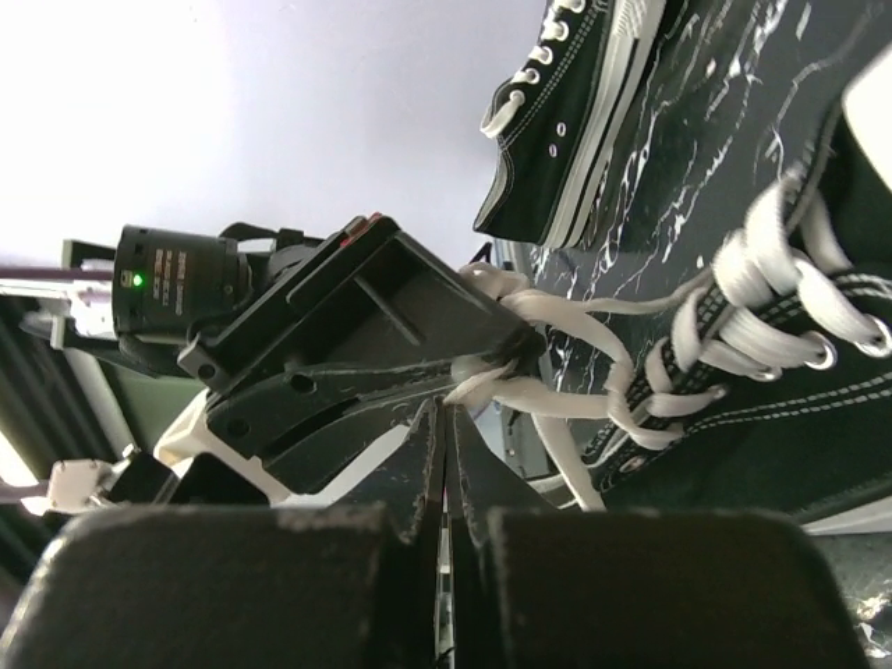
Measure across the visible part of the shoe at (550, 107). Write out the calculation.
Physical size ≈ 8.2 cm
Endpoints: (499, 88), (616, 133)
Size in the image = √((616 - 499)² + (133 - 88)²) = 125 px
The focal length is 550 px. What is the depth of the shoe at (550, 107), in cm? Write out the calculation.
Distance = focal length × physical size / size in the image = 550 × 8.2 / 125 = 36.1 cm
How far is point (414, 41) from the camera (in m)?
0.67
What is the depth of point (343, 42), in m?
0.66
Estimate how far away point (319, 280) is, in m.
0.19
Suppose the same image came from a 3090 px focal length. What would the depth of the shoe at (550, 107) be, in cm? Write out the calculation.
Distance = focal length × physical size / size in the image = 3090 × 8.2 / 125 = 202.7 cm
